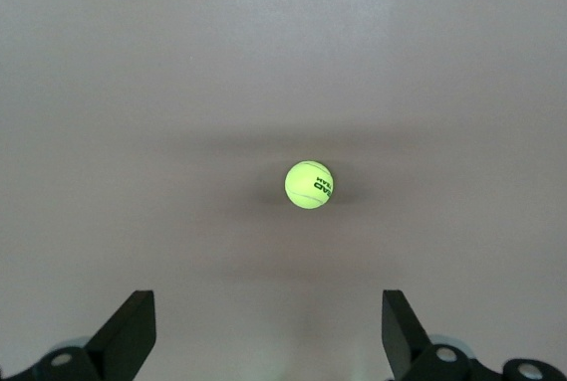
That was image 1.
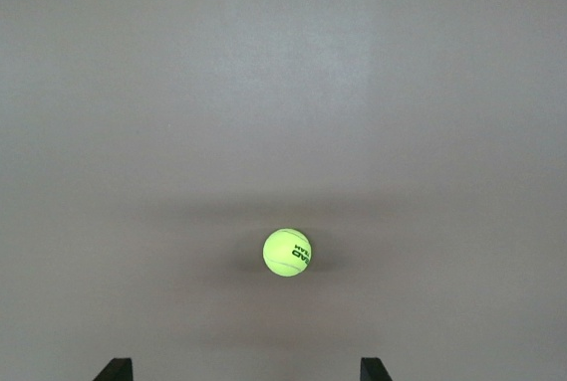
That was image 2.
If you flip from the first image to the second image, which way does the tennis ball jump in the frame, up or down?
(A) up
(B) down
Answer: B
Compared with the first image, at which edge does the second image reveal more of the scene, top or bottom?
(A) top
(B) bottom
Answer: A
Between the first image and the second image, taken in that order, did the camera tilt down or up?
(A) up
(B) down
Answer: A
